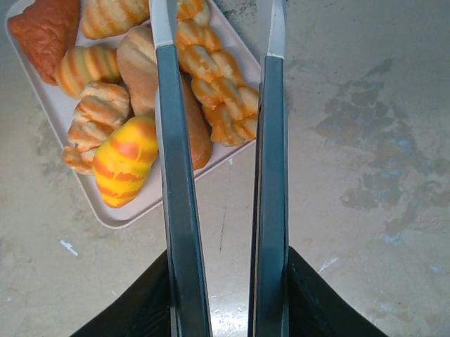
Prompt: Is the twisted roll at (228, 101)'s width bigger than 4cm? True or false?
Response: True.

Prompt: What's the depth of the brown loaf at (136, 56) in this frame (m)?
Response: Approx. 0.312m.

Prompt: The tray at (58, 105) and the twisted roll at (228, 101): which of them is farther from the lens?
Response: The tray.

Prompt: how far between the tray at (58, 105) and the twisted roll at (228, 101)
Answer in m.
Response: Approx. 0.250m.

